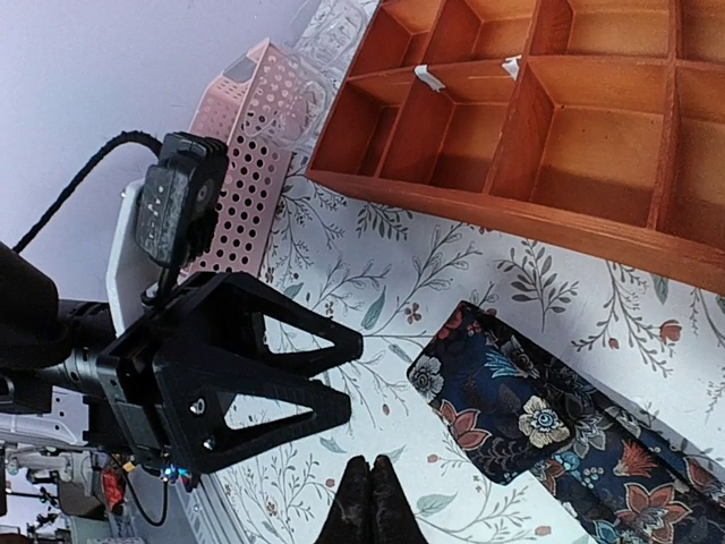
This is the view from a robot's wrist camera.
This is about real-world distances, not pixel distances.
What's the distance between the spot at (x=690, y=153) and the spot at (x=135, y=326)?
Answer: about 28.7 centimeters
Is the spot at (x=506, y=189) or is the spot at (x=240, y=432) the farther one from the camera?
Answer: the spot at (x=506, y=189)
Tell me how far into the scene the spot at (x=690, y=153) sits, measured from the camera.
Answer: about 14.6 centimeters
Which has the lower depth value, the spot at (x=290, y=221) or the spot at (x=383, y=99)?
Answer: the spot at (x=383, y=99)
